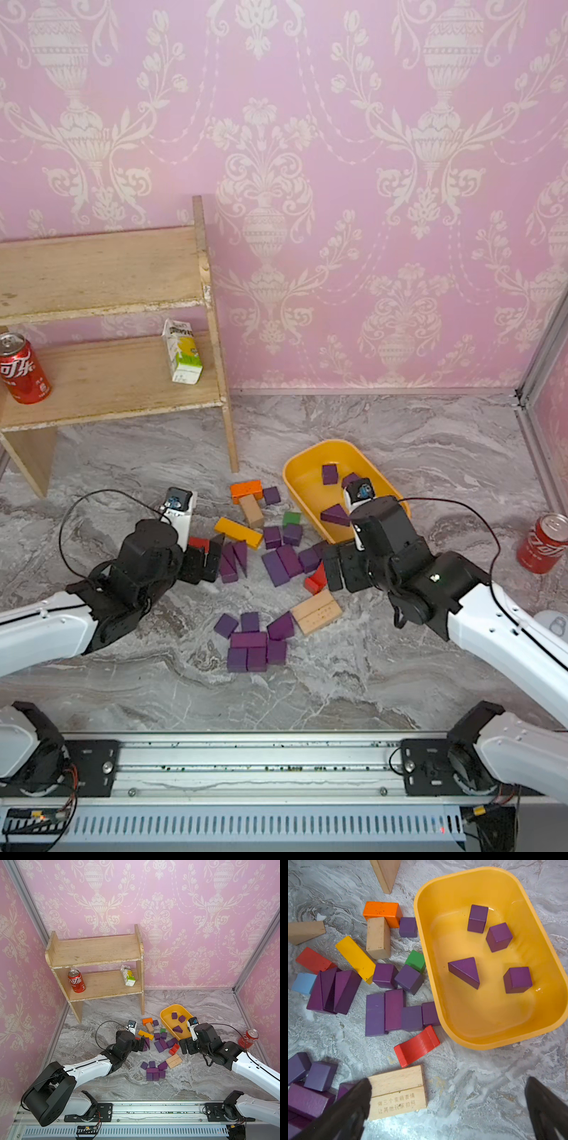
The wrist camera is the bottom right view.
What is the forward (approach-axis) distance from the jaw tips to the storage bin seen at (423, 932)? A rough figure will do. Spell it out. seventeen centimetres
what's the forward distance to the printed tan block seen at (398, 1094) from the fingertips along the tool axis
A rough figure will do. Spell it out. seven centimetres
Shift needed to aim at the storage bin seen at (423, 932), excluding any forward motion? A rough figure will do. Spell it out. three centimetres to the left, then seven centimetres up
Does the end effector need a leftward or rightward shift to align with the printed tan block seen at (398, 1094)? left
